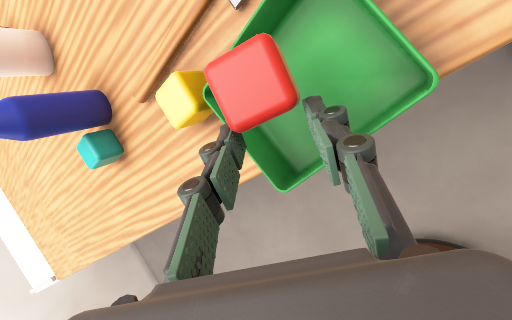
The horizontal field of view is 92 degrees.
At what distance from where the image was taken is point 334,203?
3.459 feet

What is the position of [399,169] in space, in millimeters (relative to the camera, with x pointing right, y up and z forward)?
(516, -34, 886)

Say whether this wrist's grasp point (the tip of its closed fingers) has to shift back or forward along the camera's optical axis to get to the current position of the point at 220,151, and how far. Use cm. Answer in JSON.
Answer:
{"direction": "back", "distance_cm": 2.2}

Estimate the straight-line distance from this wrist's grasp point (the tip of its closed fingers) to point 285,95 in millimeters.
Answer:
32

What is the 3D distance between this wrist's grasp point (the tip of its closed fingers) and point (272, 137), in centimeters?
10.5

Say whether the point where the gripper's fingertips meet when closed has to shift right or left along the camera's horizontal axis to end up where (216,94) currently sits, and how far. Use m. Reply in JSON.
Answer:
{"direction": "left", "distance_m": 0.037}

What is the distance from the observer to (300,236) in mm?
1199

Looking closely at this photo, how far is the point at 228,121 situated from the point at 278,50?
2.09 inches

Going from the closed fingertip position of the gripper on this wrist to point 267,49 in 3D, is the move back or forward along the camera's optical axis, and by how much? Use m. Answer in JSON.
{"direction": "back", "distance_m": 0.025}

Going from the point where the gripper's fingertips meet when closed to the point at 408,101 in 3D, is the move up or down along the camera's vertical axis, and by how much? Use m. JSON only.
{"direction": "up", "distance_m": 0.024}

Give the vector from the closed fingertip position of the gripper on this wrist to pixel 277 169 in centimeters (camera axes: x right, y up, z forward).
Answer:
(1.0, -2.6, 8.3)

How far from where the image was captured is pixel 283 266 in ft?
0.178

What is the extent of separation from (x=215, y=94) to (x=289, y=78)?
0.048m

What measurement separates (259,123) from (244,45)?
0.047 metres

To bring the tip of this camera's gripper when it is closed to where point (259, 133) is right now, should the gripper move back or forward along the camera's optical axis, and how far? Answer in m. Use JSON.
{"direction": "forward", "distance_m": 0.100}

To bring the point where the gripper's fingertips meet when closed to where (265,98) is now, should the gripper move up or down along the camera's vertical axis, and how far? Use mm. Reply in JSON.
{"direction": "up", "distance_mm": 21}

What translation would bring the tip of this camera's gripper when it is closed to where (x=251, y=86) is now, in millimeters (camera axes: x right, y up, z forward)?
(-15, 29, -19)

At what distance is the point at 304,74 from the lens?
0.235 meters

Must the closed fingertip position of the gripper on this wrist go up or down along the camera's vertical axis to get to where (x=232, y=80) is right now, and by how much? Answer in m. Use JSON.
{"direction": "up", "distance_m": 0.033}

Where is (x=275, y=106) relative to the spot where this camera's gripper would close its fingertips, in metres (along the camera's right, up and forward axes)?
(0.000, 0.017, -0.018)
